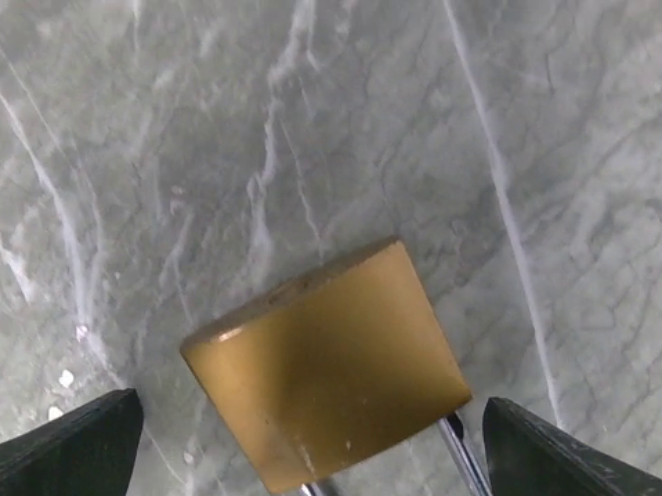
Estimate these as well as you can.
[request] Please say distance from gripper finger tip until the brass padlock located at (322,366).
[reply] From the fingertips, the distance to the brass padlock located at (322,366) comes to 0.017 metres.
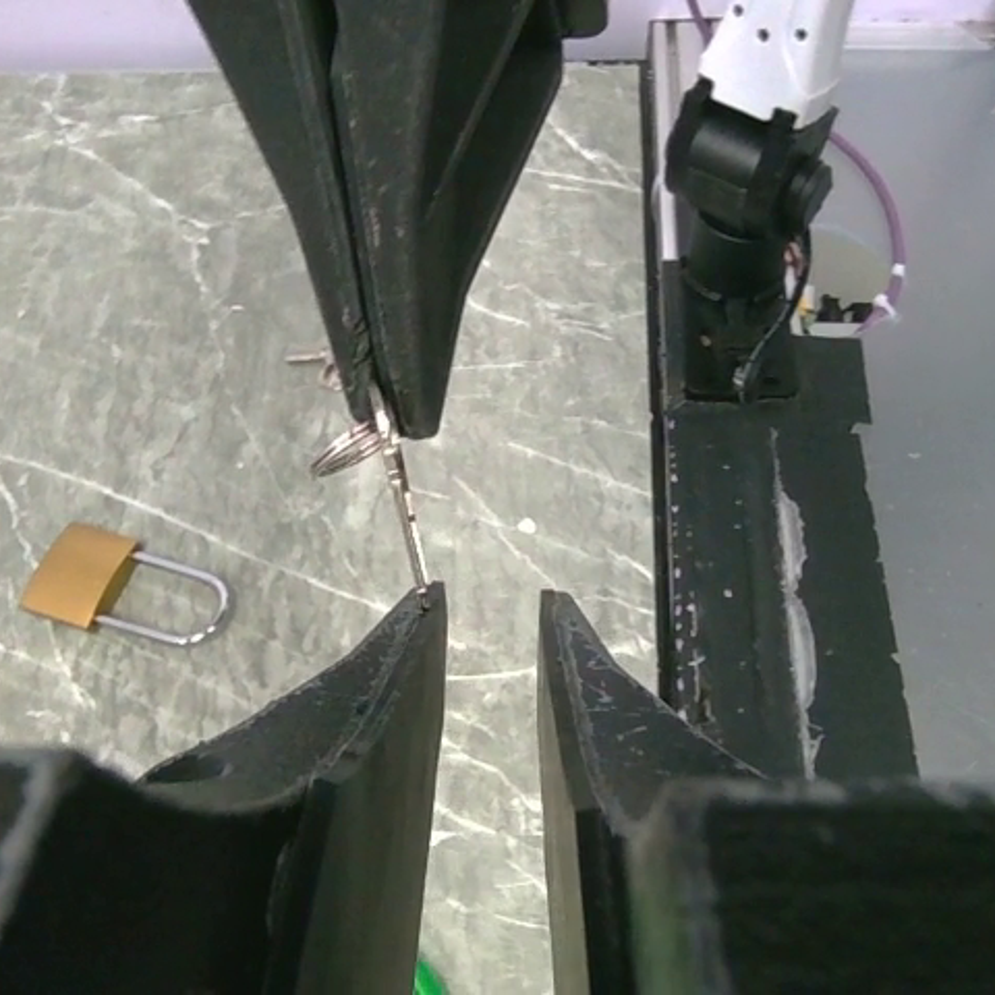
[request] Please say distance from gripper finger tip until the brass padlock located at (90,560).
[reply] From the fingertips, the distance to the brass padlock located at (90,560) comes to 0.431 metres.
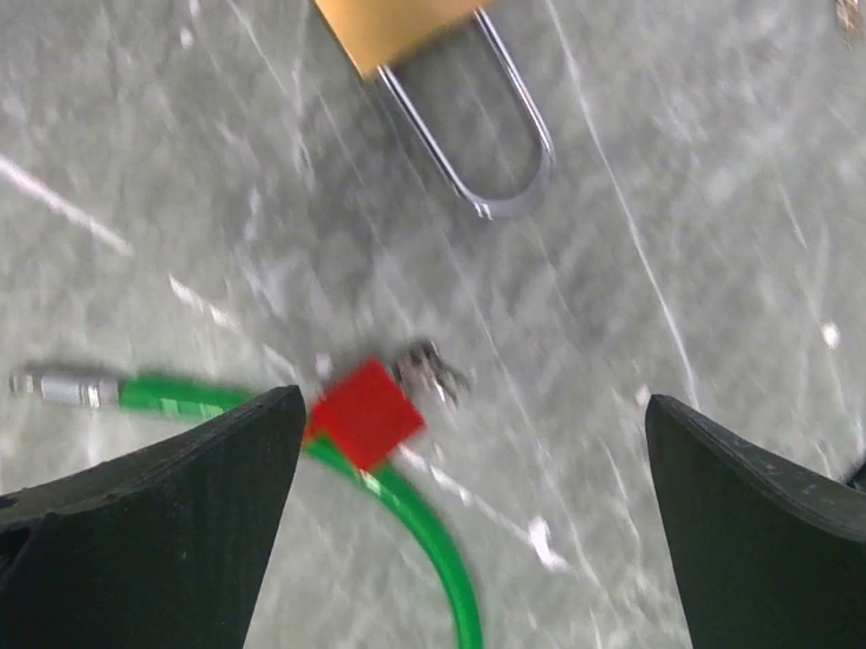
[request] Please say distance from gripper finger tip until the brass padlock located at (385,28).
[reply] From the fingertips, the distance to the brass padlock located at (385,28) comes to 0.134 metres.
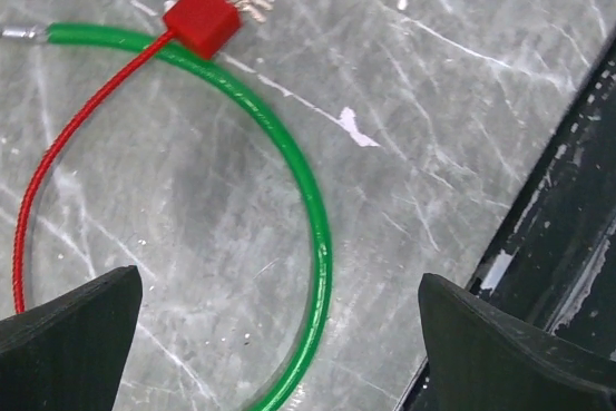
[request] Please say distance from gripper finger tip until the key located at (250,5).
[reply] From the fingertips, the distance to the key located at (250,5) comes to 0.207 metres.
